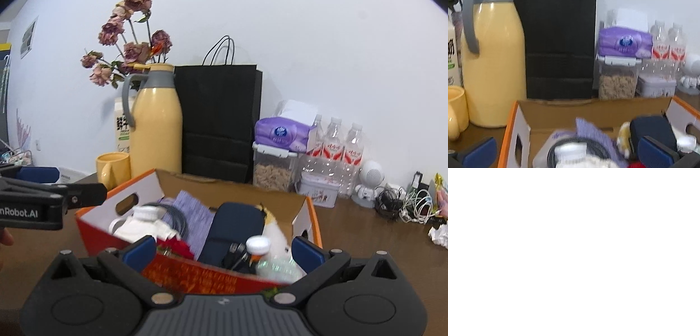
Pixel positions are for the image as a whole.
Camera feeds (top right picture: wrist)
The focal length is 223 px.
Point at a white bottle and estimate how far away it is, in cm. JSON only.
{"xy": [571, 158], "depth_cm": 26.1}
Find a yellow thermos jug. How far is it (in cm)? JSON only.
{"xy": [491, 63], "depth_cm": 40.4}
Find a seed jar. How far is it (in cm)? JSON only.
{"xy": [616, 77], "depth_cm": 56.3}
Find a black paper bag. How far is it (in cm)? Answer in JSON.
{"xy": [560, 36], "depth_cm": 54.4}
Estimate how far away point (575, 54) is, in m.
0.557
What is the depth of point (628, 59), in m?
0.535
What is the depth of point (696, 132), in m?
0.350
